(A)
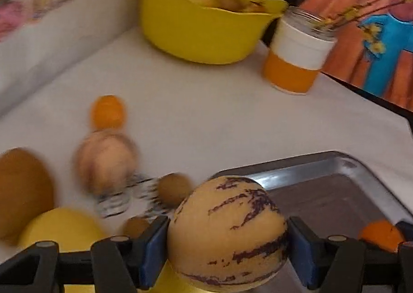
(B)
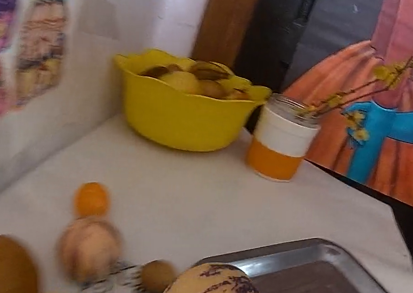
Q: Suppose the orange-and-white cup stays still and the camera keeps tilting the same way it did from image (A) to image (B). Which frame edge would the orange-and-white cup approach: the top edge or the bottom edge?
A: The bottom edge
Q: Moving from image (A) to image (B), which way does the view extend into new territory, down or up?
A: Up
